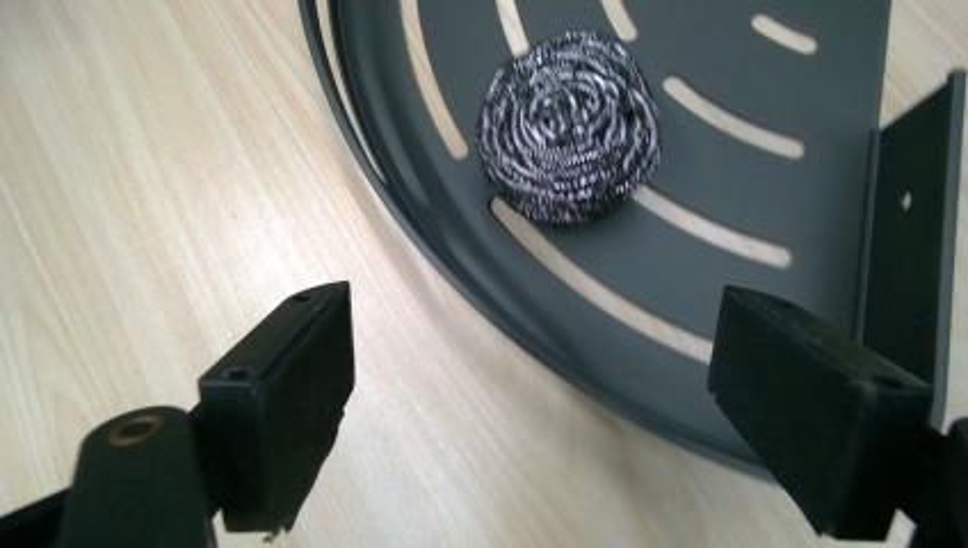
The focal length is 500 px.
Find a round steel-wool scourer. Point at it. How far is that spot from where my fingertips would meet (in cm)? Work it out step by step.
Where the fingertips would meet: pixel (522, 302), depth ~ 11.2 cm
Round steel-wool scourer: pixel (569, 113), depth ~ 15.1 cm
Forward = object depth - fingertip depth = 15.1 - 11.2 = 3.9 cm
Right of the fingertips ~ 1.7 cm
Down from the fingertips ~ -5.5 cm
Straight-line distance = sqrt(forward**2 + right**2 + down**2) = sqrt(3.9**2 + 1.7**2 + (-5.5)**2) = 7.0 cm
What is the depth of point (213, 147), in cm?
21.5
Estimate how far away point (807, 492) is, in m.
0.071
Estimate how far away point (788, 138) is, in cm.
18.0
